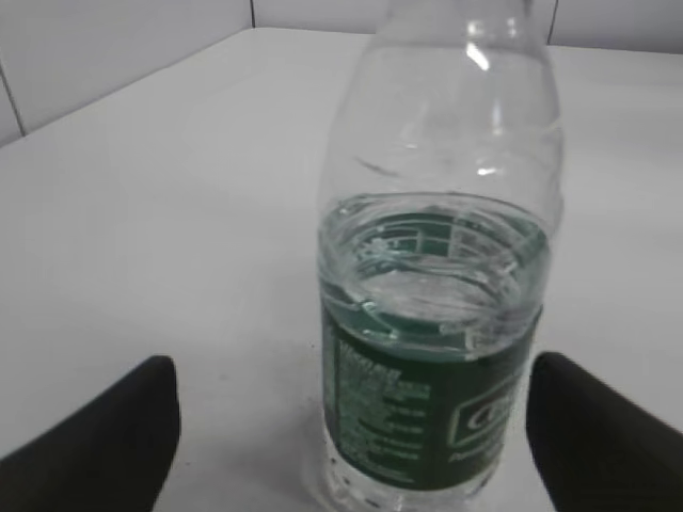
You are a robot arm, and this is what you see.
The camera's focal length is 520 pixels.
- end effector line-up move for the bottle at 449,338: 1 inch to the right and 0 inches up.
- the bottle at 449,338 z distance from camera: 5 inches.
